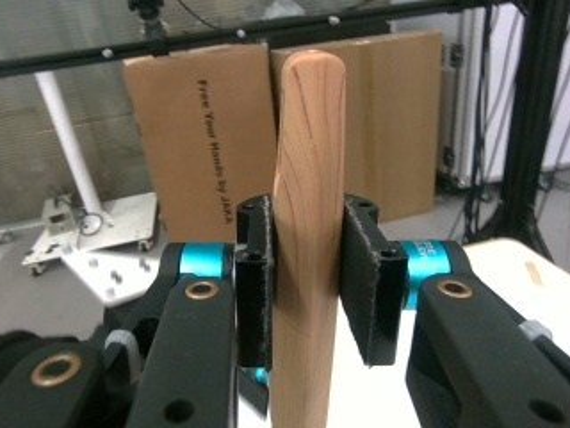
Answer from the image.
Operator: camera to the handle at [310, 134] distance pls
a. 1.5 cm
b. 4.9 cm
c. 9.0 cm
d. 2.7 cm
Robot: c. 9.0 cm
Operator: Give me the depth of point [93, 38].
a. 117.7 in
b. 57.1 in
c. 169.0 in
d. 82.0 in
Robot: d. 82.0 in
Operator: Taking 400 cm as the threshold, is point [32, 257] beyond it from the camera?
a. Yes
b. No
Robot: b. No
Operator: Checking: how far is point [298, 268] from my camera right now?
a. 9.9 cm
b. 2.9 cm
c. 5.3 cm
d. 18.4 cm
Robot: a. 9.9 cm
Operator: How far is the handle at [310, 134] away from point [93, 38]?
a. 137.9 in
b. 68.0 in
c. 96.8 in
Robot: c. 96.8 in
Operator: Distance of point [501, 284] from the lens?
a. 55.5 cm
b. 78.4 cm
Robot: a. 55.5 cm
